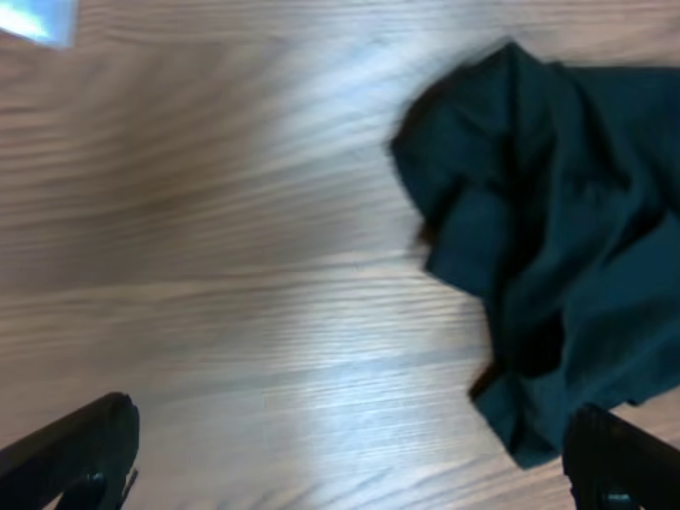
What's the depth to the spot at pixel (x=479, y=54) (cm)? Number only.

25.2

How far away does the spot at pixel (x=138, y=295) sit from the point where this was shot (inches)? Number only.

10.6

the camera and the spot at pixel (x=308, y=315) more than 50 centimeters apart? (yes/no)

No.

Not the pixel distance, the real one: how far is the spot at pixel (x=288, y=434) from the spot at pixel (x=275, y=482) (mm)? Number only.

40

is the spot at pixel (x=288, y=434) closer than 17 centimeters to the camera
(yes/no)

No.

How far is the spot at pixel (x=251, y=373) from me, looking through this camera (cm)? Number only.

29.3

